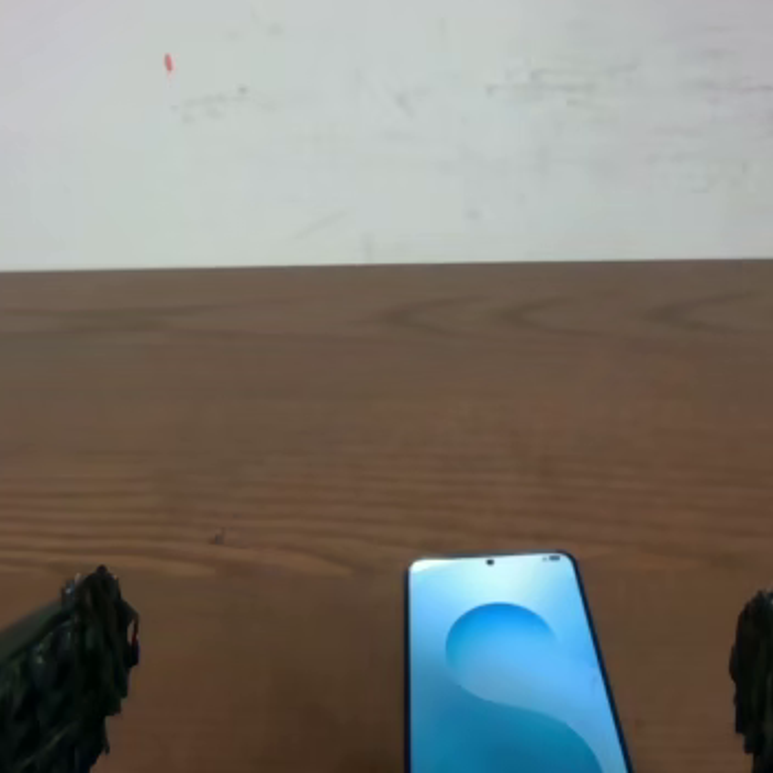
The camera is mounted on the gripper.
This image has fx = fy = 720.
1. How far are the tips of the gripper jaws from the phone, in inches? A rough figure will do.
The gap is 7 inches.
